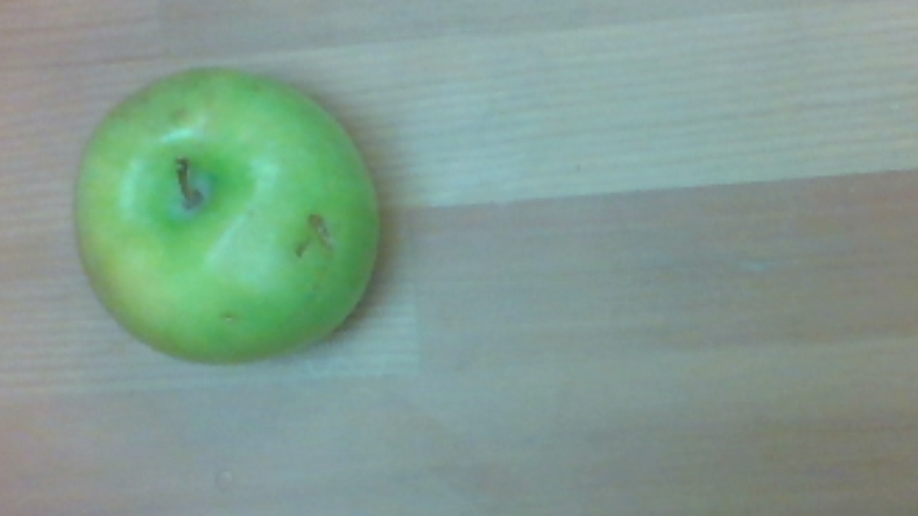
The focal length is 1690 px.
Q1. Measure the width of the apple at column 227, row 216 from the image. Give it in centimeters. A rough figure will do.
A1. About 7 centimeters, judging by the image.

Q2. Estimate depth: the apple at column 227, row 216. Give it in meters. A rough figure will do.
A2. Its depth is about 0.36 meters.

